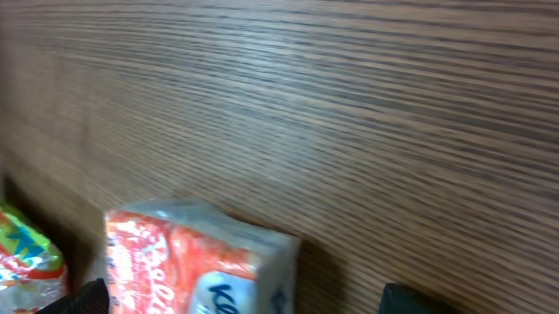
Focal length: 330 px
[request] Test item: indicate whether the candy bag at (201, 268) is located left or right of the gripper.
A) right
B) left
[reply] B) left
